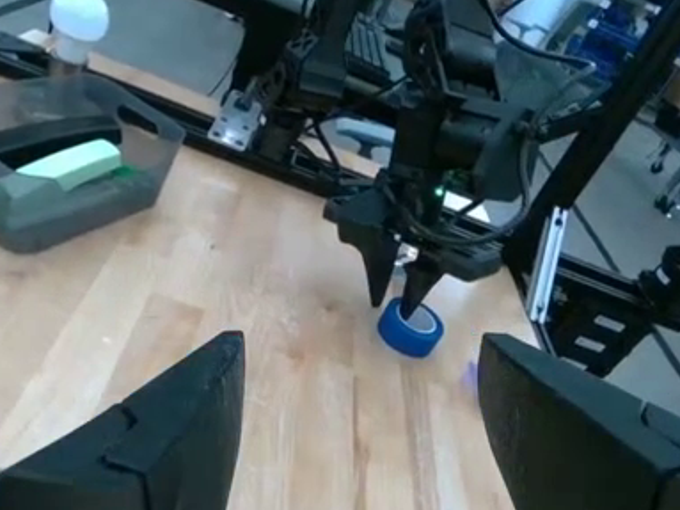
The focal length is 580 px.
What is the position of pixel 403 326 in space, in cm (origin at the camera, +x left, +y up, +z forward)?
(-5.9, -6.7, 55.2)

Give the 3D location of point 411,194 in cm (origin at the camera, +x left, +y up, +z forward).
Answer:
(-6.2, 5.4, 52.1)

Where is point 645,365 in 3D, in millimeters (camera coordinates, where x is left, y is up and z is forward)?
(-1354, -490, 2639)

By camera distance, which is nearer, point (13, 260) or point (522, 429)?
point (522, 429)

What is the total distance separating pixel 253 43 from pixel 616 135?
0.582 m

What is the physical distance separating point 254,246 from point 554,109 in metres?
0.403

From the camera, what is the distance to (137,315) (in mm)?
454

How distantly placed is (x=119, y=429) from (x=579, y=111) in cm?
72.2

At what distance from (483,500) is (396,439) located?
0.258ft

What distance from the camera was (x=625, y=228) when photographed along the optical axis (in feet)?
12.698

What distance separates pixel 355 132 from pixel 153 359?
66.9cm

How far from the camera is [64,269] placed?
460 mm

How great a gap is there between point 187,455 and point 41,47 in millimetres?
799

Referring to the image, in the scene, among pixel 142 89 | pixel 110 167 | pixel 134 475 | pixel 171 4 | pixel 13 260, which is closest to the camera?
pixel 134 475

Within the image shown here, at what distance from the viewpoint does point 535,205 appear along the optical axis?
2.523 ft

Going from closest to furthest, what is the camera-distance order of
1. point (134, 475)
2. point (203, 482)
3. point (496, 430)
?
1. point (134, 475)
2. point (203, 482)
3. point (496, 430)

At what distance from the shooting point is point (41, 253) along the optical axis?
0.464 m

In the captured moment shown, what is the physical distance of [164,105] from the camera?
0.728m

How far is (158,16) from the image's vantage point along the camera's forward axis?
12.027 ft

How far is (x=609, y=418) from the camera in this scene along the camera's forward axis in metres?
0.073

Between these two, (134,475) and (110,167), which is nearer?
(134,475)

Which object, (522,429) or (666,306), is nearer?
(522,429)

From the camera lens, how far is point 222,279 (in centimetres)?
53.3
